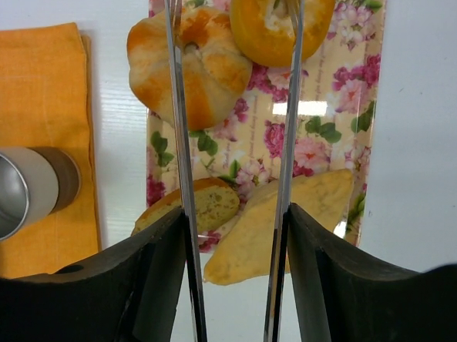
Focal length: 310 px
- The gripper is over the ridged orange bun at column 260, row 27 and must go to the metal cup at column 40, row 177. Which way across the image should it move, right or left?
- left
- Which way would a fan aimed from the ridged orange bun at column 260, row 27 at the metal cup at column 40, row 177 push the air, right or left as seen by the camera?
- left
